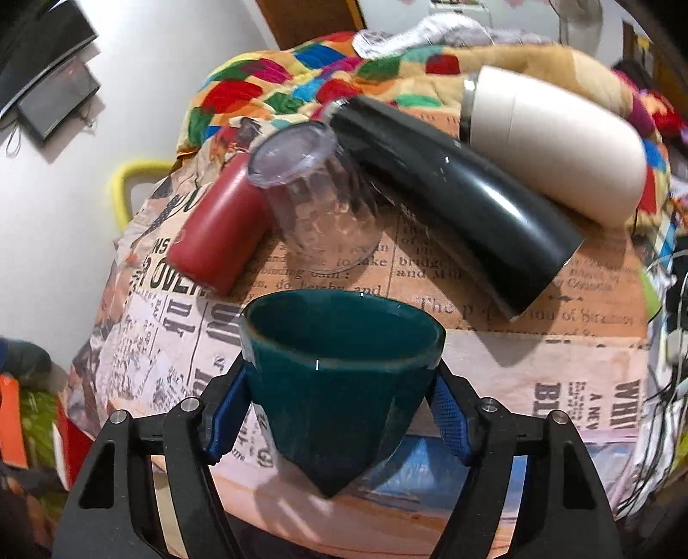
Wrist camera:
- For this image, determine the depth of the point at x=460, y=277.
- approx. 16 centimetres
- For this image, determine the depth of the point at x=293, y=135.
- approx. 14 centimetres
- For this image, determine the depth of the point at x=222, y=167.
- approx. 45 centimetres
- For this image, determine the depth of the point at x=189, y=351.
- approx. 21 centimetres
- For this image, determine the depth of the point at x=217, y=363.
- approx. 19 centimetres
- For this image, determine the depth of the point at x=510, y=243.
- approx. 10 centimetres
